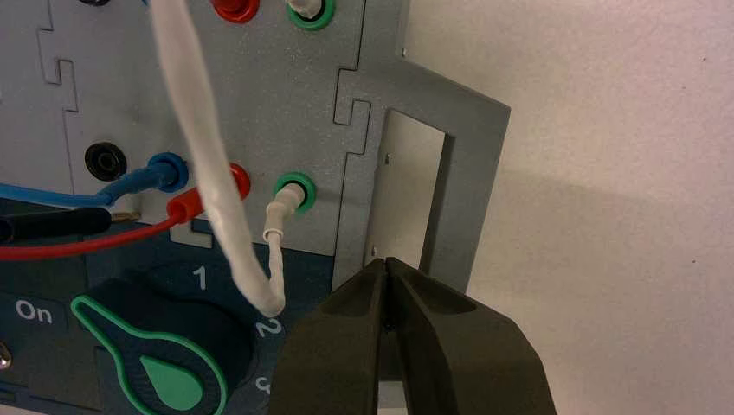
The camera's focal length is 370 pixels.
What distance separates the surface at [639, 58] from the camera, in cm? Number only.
17.8
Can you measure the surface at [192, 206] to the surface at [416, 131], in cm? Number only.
12.5
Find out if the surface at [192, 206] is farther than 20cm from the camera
nope
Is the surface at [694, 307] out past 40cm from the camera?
nope
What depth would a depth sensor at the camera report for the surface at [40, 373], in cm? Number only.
16.6
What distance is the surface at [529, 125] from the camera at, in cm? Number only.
19.3
